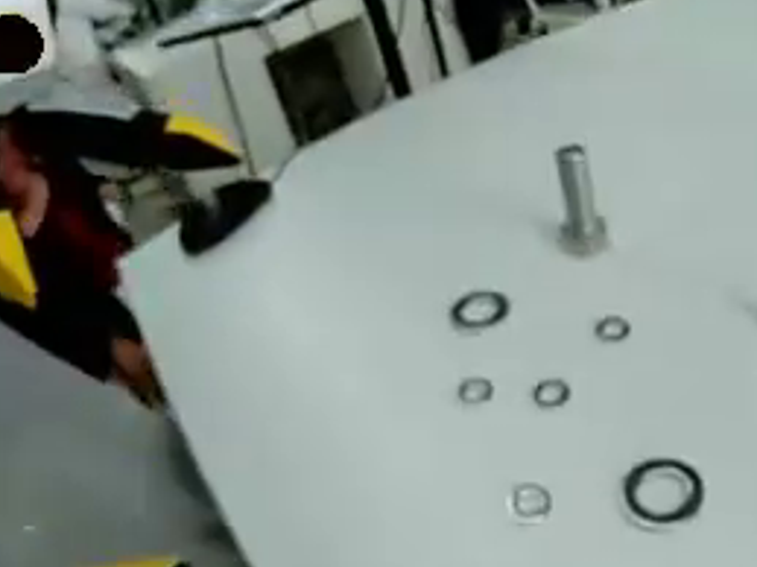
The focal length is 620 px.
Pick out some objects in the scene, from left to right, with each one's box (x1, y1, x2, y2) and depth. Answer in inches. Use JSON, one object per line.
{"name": "metal washer", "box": [450, 289, 509, 330], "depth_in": 14.1}
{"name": "metal washer", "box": [509, 482, 552, 523], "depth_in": 9.9}
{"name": "silver metal bolt", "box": [555, 146, 608, 257], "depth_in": 14.8}

